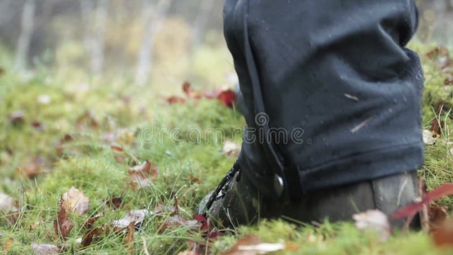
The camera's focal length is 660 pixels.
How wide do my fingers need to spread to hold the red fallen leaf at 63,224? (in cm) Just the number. 2.4
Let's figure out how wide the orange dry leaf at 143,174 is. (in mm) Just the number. 35
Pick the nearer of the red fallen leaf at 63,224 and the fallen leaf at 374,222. fallen leaf
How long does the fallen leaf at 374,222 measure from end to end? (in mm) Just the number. 40
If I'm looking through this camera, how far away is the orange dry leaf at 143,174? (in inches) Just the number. 38.0
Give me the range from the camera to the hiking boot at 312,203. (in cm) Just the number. 72.4
